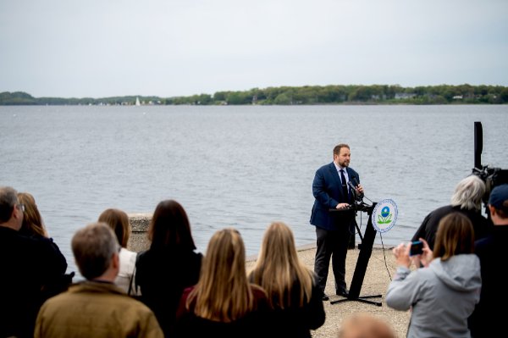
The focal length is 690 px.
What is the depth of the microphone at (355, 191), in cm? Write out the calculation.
Edges: (351, 179), (360, 200)
Actual size parallel to the image plane ≈ 29.3 cm
Apparent size = √((360 - 351)² + (200 - 179)²) = 23 px
Distance from the camera = focal length · actual size / apparent size = 690 · 29.3 / 23 = 879.0 cm
